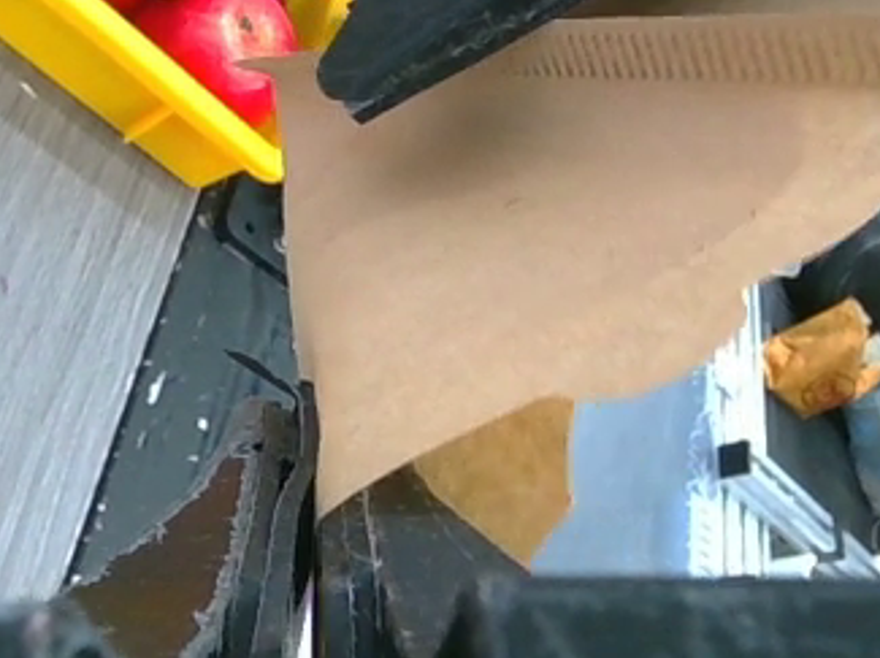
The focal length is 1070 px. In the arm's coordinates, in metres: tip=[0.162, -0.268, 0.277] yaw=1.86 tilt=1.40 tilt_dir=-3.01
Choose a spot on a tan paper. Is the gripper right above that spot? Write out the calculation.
Tan paper: pixel (542, 231)
Spot straight below the gripper: (314, 420)
Error right in the picture ≈ 0.000 m
Error up in the picture ≈ 0.014 m
Picture right, in the arm's axes = (cos(yaw), sin(yaw)) = (cos(1.86), sin(1.86)) = (-0.285, 0.958)
Picture up, in the arm's axes = (-sin(yaw), cos(yaw)) = (-0.958, -0.285)
Move = error right × picture right + error up × picture up = 0.000 × (-0.285, 0.958) + 0.014 × (-0.958, -0.285) = (-0.013, -0.004) m
New position = tip + move = (0.162, -0.268) + (-0.013, -0.004) = (0.149, -0.272) m
Distance to move = √((-0.013)² + (-0.004)²) = 0.014 m
Lined up (within 0.02 m)? 0.014 < 0.02, so yes
